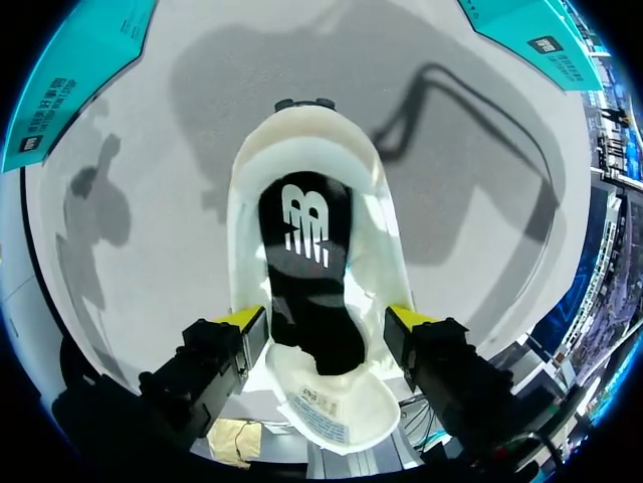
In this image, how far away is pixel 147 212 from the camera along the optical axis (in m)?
0.160

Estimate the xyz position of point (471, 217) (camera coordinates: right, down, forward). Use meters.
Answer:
(0.162, -0.015, 0.197)

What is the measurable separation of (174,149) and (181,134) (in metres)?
0.015

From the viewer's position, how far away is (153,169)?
150 millimetres

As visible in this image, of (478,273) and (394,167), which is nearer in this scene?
(394,167)

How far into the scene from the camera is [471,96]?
15.7 cm

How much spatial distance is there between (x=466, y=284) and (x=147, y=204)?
37.8cm

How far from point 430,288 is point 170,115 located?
1.070ft

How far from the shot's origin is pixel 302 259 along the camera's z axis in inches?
5.33

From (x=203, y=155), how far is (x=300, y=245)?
0.119 m

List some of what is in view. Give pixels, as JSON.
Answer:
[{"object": "black insole", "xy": [306, 242]}]

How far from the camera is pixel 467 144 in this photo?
0.173 m

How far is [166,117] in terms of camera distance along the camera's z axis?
0.137 meters

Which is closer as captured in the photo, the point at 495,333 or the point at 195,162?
the point at 195,162

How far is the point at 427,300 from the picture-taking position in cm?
22.1

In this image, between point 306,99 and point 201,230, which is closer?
point 306,99

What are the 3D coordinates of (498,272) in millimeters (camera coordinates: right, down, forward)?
(248, 58, 227)

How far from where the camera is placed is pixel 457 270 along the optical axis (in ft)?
0.704
